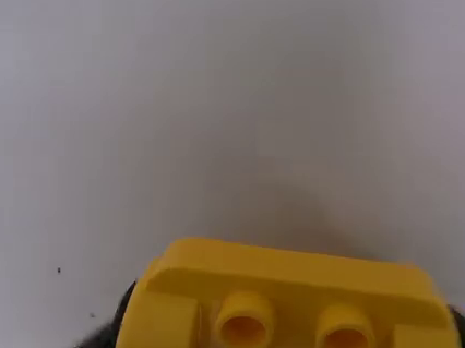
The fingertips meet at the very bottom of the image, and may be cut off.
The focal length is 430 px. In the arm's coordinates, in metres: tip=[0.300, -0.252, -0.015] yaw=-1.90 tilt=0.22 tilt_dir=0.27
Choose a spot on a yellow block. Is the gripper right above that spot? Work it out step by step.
Yellow block: pixel (291, 266)
Where the gripper would land: (286, 332)
Error right in the picture ≈ 0.003 m
Error up in the picture ≈ 0.023 m
Picture right, in the arm's axes = (cos(yaw), sin(yaw)) = (cos(-1.90), sin(-1.90)) = (-0.323, -0.946)
Picture up, in the arm's axes = (-sin(yaw), cos(yaw)) = (0.946, -0.323)
Move = error right × picture right + error up × picture up = 0.003 × (-0.323, -0.946) + 0.023 × (0.946, -0.323) = (0.021, -0.010) m
Target = tip + move = (0.300, -0.252) + (0.021, -0.010) = (0.321, -0.262) m
Distance to move = √(0.021² + (-0.010)²) = 0.023 m
Lined up (within 0.02 m)? 0.023 ≥ 0.02, so no
